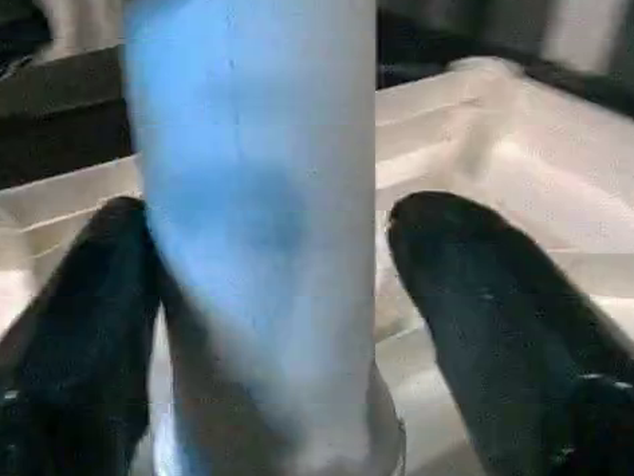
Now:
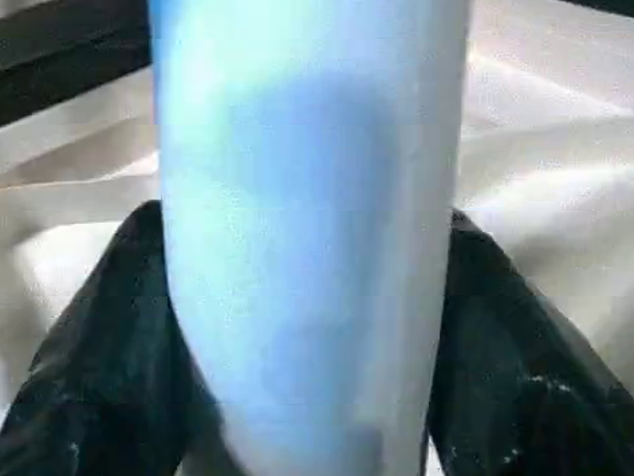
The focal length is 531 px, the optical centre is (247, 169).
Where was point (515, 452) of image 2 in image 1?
on the gripper
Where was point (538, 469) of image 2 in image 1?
on the gripper
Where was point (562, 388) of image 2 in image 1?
on the gripper
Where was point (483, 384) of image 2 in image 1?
on the gripper
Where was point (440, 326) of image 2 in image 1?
on the gripper
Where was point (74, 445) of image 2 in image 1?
on the gripper
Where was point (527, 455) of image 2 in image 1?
on the gripper
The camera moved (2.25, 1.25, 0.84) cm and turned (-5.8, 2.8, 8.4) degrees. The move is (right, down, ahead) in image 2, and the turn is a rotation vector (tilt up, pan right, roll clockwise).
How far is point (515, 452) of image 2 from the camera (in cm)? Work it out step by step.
In image 1: it moves with the camera, so can't triangulate
Estimated depth ≈ 6.3 cm
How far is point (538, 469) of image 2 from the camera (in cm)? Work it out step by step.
In image 1: it moves with the camera, so can't triangulate
Estimated depth ≈ 6.0 cm
